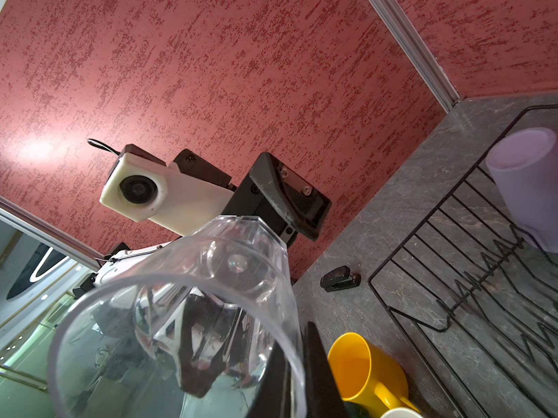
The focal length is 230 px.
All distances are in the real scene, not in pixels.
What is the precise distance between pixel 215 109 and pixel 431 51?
23.64 inches

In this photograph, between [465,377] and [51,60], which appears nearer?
[465,377]

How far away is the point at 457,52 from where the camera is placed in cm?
53.9

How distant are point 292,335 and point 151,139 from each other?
0.701m

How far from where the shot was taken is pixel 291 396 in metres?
0.074

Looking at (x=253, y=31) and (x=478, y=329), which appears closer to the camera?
(x=478, y=329)

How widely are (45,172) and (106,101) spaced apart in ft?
0.811

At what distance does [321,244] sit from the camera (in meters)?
0.798

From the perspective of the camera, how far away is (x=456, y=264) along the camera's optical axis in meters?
0.380

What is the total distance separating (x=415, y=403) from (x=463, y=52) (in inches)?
27.01

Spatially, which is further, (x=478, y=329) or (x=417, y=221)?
(x=417, y=221)

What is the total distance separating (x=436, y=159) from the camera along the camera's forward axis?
22.01 inches

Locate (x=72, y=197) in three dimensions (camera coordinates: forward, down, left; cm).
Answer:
(68.3, -3.0, 56.5)

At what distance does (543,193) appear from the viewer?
0.229 meters

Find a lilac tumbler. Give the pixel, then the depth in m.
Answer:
[542,187], 0.227 m

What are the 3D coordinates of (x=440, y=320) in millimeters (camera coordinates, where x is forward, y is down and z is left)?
(354, 162, -254)

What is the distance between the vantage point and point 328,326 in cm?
54.1

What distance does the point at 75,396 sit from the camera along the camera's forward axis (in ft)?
0.276
